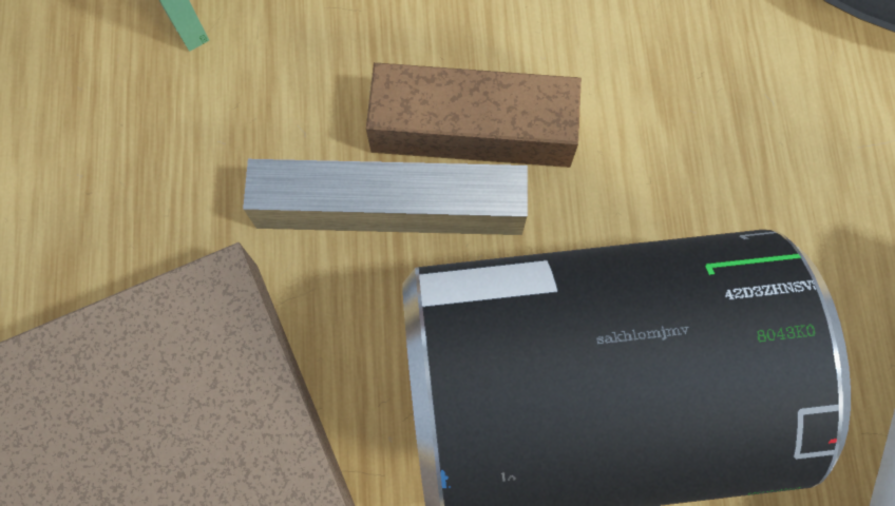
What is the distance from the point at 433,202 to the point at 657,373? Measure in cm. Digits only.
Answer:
10.0
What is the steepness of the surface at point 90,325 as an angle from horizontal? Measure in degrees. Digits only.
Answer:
0
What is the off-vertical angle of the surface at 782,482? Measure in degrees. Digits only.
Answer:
20
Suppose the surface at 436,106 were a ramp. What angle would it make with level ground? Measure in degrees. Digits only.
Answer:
0
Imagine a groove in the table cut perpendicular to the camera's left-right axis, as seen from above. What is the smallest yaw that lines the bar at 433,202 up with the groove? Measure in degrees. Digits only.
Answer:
88
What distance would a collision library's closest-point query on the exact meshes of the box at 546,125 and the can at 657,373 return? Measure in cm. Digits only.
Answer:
4.3
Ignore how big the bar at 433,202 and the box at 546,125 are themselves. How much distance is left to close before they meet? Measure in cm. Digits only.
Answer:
0.9
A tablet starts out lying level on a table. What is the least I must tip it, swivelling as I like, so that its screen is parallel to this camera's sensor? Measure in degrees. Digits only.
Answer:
16
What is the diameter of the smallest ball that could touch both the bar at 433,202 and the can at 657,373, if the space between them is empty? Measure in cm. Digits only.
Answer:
2.1
